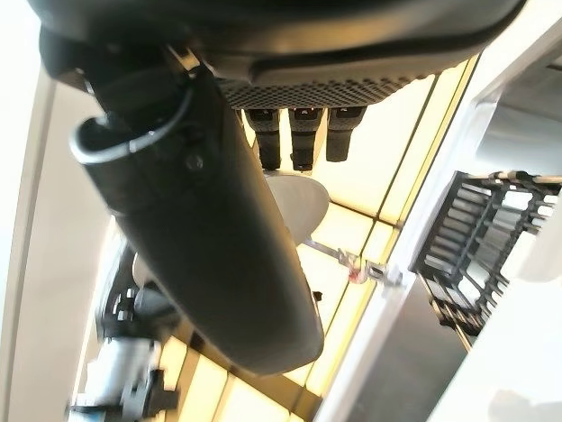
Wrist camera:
Input: Work out whether the surface at (x=264, y=119) or the surface at (x=138, y=64) is the more distant one.
Output: Given the surface at (x=264, y=119) and the surface at (x=138, y=64), the farther one from the lens is the surface at (x=264, y=119).
Input: Need depth of the surface at (x=285, y=366) from the camera. No need to be exact.
Output: Looking through the camera, the surface at (x=285, y=366) is about 10 centimetres away.
Input: Say whether the surface at (x=159, y=234) sits closer to the lens than the surface at (x=251, y=101) does. Answer yes or no.
Output: Yes.
Input: What distance is there between the surface at (x=222, y=88) and the surface at (x=264, y=119)? No need to be exact.
Output: The straight-line distance between the surface at (x=222, y=88) and the surface at (x=264, y=119) is 6 centimetres.
Input: Along the viewing direction, how far away is the surface at (x=156, y=253)? No need to be exact.
Output: The distance from the camera to the surface at (x=156, y=253) is 6 centimetres.
Input: How far does the camera sit from the surface at (x=222, y=88)? No need to be exact.
Output: The range from the camera to the surface at (x=222, y=88) is 7 centimetres.
Input: What is the direct line distance between the surface at (x=156, y=253) and the surface at (x=138, y=64)? No need to be exact.
Output: Measured point to point, the surface at (x=156, y=253) and the surface at (x=138, y=64) are 4 centimetres apart.
